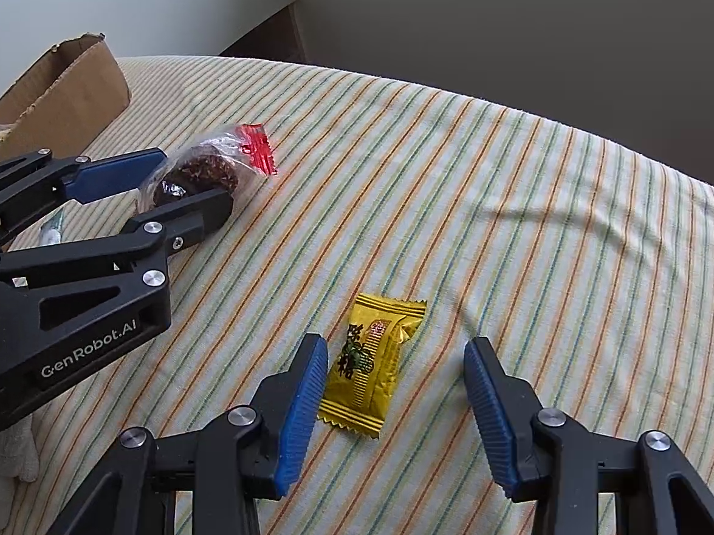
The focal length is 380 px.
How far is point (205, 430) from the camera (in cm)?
6.5
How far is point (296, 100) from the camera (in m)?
0.199
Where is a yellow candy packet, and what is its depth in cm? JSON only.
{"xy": [360, 383], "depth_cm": 11.5}
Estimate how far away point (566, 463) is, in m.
0.061
